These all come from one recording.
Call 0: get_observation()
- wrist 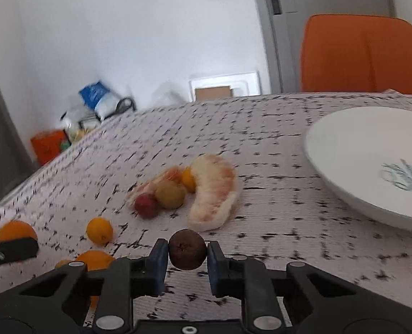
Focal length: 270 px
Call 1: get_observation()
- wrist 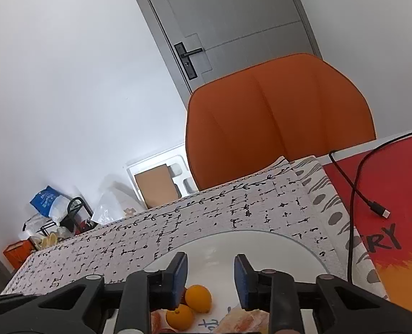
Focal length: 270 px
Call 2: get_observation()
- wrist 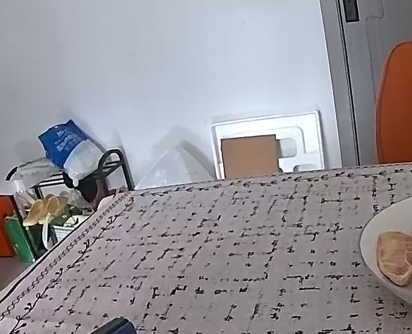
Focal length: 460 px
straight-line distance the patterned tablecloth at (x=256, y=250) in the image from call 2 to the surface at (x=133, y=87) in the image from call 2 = 169.8 cm
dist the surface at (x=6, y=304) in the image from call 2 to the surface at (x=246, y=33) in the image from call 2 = 155.4 cm
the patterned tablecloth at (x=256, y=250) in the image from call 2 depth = 47.7 cm
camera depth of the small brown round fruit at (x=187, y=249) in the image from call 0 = 12.2 cm
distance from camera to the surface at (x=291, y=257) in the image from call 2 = 45.1 cm
